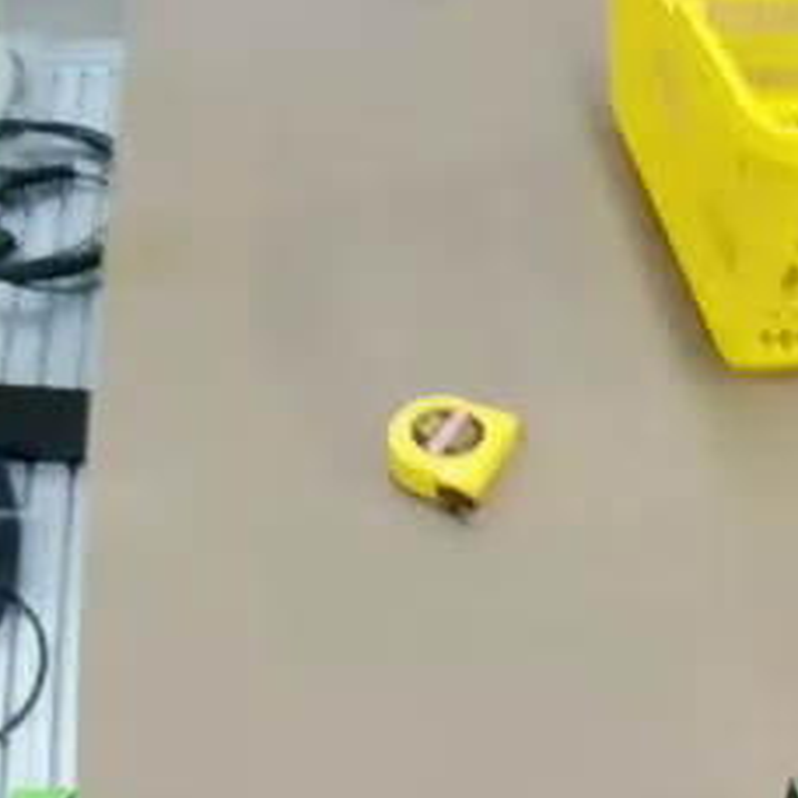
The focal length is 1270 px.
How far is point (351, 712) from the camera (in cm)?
56.7
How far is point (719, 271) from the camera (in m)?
0.700
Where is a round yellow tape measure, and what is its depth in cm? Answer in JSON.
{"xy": [453, 446], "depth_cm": 65.0}
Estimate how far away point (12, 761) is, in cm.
69.3
